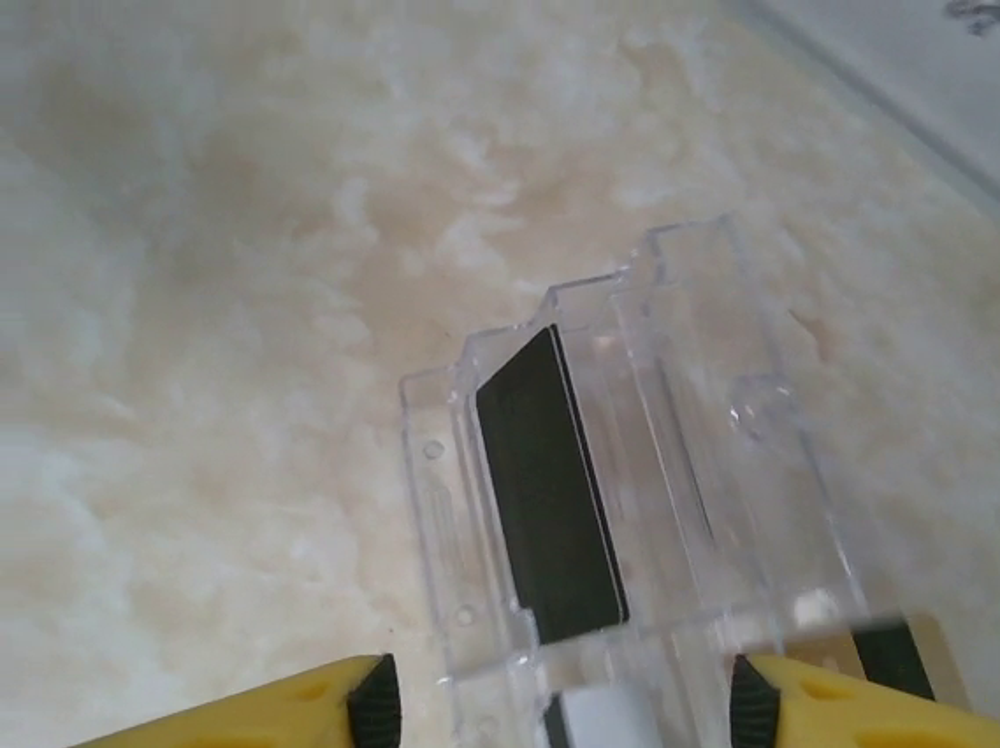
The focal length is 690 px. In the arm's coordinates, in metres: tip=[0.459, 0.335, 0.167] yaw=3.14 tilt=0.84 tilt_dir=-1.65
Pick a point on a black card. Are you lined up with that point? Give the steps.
Black card: pixel (549, 483)
Spot straight below the gripper: (525, 702)
Gap right in the picture ~ 0.004 m
Gap up in the picture ~ 0.059 m
Picture right, in the arm's axes = (cos(yaw), sin(yaw)) = (cos(3.14), sin(3.14)) = (-1.000, 0.002)
Picture up, in the arm's axes = (-sin(yaw), cos(yaw)) = (-0.002, -1.000)
Move = gap right * picture right + gap up * picture up = 0.004 * (-1.000, 0.002) + 0.059 * (-0.002, -1.000) = (-0.004, -0.059) m
New position = tip + move = (0.459, 0.335) + (-0.004, -0.059) = (0.455, 0.276) m
Distance to move = sqrt((-0.004)**2 + (-0.059)**2) = 0.059 m
Lined up (within 0.02 m)? 0.059 >= 0.02, so no
